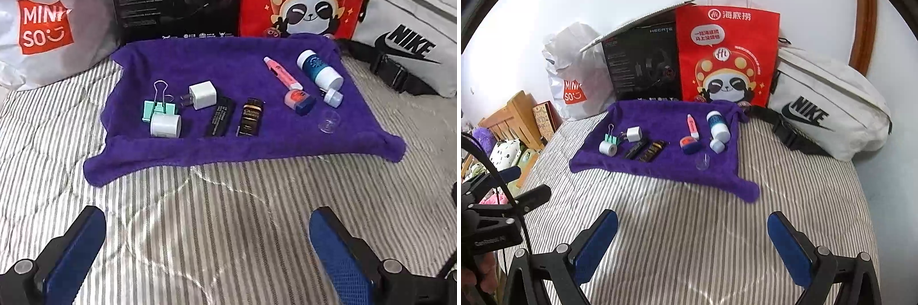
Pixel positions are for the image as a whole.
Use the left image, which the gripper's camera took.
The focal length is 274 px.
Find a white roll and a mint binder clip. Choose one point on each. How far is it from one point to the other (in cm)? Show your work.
White roll: pixel (165, 126), depth ≈ 31.3 cm
Mint binder clip: pixel (159, 105), depth ≈ 34.3 cm
Offset across the image ≈ 3.0 cm
Depth offset = 34.3 − 31.3 = 3.0 cm
Straight-line distance = √(offset across the image² + depth offset²) = √(3.0² + 3.0²) = 4.2 cm
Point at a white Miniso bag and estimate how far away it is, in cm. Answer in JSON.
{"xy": [34, 11], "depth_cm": 30.1}
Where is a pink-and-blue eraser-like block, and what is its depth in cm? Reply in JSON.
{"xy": [299, 99], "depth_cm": 35.0}
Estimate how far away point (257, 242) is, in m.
0.255
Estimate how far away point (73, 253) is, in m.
0.080
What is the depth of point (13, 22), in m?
0.308
